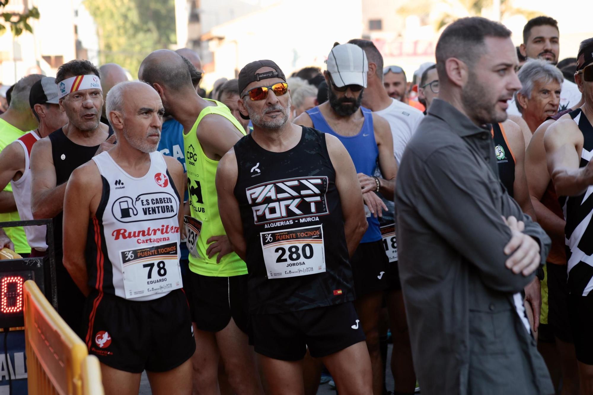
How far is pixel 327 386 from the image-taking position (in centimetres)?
1227

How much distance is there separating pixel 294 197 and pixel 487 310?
8.45ft

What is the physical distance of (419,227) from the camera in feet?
17.7

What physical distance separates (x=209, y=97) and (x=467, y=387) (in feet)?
61.3

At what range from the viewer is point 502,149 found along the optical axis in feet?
30.2

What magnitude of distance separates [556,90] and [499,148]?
1.90 meters

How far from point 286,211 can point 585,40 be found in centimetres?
217

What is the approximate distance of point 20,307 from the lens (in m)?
7.75

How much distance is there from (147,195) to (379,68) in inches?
177

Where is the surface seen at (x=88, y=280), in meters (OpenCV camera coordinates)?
(-1.16, 0.47, 7.84)

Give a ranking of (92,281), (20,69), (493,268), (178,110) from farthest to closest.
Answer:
(20,69) → (178,110) → (92,281) → (493,268)

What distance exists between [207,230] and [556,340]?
93.6 inches

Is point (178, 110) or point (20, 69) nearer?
point (178, 110)

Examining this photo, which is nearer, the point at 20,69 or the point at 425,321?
the point at 425,321

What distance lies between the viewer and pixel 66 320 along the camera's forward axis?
9.70m

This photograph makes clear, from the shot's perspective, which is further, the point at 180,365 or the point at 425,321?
the point at 180,365

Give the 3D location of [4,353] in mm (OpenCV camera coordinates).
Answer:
(-1660, 889, 7957)

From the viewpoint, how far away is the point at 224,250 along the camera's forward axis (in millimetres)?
8906

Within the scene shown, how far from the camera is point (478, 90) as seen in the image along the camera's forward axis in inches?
216

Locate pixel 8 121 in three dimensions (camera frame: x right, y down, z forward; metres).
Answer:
(-2.60, -0.69, 12.64)

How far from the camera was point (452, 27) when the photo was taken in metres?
5.66

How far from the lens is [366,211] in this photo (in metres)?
9.68

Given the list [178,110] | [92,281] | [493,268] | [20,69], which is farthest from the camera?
[20,69]
